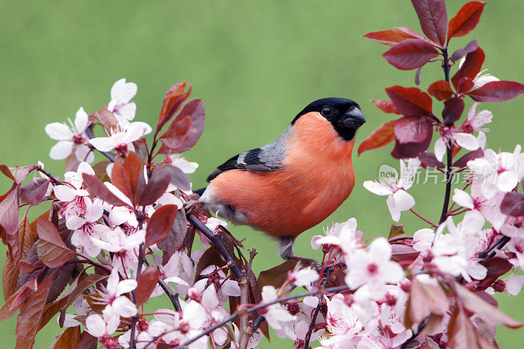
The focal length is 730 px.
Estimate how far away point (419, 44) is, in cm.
31.3
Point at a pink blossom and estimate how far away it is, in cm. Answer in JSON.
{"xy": [121, 138], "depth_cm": 32.8}
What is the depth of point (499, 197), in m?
0.306
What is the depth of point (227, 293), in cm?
36.3
